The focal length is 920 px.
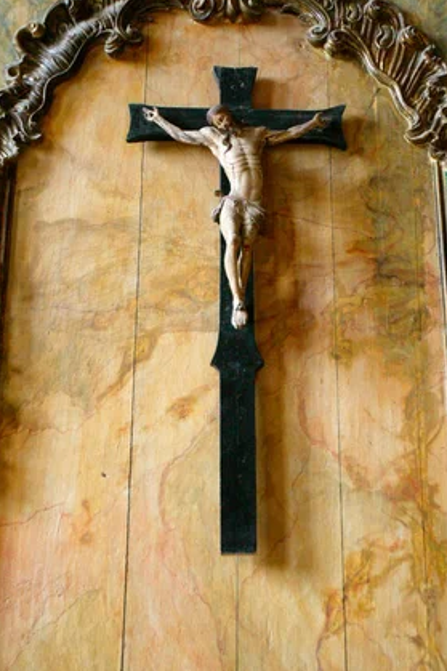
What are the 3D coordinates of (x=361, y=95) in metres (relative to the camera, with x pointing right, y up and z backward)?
(0.49, 0.85, -3.25)

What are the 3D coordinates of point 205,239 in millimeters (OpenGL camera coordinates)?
(-59, 320, -3064)

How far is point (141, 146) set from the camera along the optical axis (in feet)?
10.3

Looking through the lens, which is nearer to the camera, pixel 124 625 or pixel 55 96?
pixel 124 625

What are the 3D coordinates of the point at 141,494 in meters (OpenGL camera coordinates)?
(-0.25, -0.49, -2.80)

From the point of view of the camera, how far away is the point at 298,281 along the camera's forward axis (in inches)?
119

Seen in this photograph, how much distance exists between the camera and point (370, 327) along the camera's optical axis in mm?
2989

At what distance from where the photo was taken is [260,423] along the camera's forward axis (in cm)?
287

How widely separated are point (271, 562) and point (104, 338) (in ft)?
2.89

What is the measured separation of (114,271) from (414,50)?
1314 mm

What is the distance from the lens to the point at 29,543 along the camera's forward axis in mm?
2746

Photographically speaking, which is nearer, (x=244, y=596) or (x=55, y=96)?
(x=244, y=596)

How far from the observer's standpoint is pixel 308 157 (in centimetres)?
316

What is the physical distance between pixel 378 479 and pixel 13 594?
116 centimetres

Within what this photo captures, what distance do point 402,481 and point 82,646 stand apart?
1090 millimetres

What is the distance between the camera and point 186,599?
271 cm

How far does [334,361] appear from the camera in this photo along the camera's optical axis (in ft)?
9.66

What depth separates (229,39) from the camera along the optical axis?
3288mm

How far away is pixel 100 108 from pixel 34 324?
2.65ft

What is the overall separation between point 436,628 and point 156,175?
5.62ft
